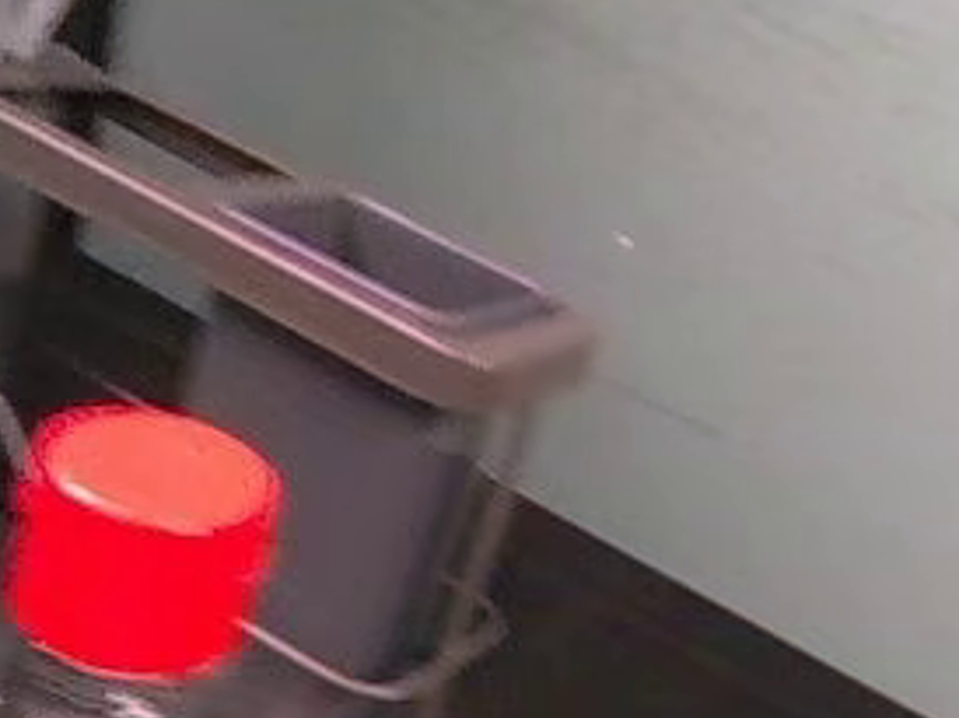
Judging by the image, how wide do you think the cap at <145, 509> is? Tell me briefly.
Best guess: 2.9cm.
